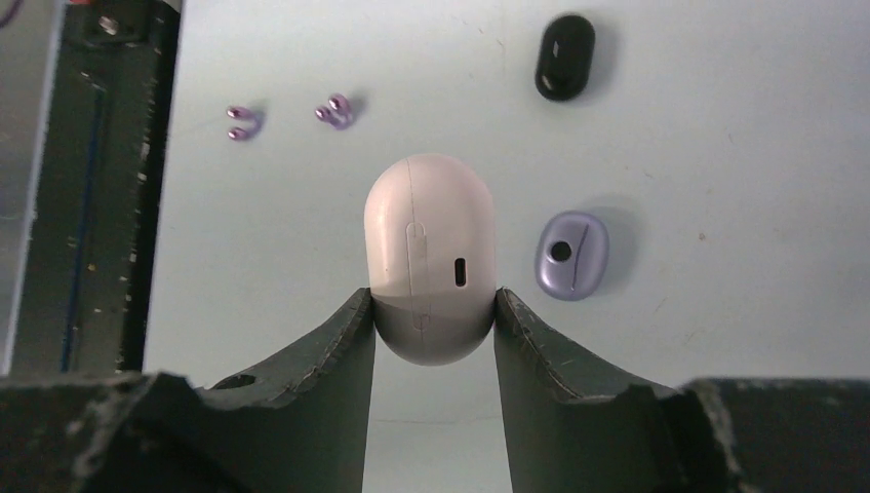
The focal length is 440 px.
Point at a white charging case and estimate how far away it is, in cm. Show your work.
Location: (430, 211)
Opposite edges: (428, 154), (432, 365)
Apparent size = √((432 - 428)² + (365 - 154)²) = 211 px
Physical size ≈ 6.4 cm
Depth = focal length · physical size / apparent size = 440 · 6.4 / 211 = 13.3 cm
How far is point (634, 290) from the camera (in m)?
0.317
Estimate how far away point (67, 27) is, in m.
0.444
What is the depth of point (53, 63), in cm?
44.5
